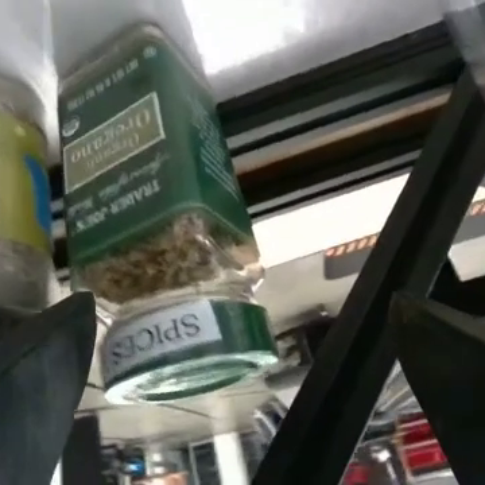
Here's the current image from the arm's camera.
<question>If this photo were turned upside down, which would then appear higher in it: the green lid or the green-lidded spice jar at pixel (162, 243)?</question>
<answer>The green lid.</answer>
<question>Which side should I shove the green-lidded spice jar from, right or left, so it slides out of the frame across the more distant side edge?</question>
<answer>Left.</answer>
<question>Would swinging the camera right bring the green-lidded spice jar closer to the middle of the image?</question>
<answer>No.</answer>
